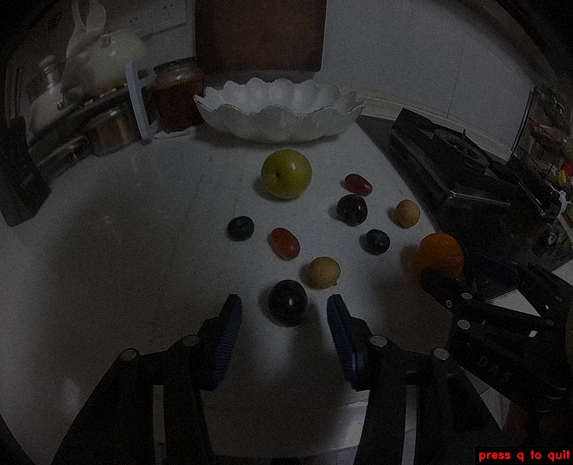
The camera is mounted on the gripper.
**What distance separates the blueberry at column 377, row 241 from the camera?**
6.6 inches

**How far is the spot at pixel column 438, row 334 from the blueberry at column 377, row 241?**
3.6 inches

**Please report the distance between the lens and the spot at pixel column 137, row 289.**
5.8 inches

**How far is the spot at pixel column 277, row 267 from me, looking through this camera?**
6.5 inches

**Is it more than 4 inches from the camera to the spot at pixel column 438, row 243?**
yes

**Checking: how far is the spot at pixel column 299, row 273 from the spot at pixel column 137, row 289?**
5.2 inches

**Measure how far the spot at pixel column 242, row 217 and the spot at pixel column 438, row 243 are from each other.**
6.3 inches

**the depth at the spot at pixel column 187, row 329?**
5.2 inches

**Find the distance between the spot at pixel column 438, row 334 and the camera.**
5.0 inches

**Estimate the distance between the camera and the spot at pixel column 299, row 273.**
6.4 inches

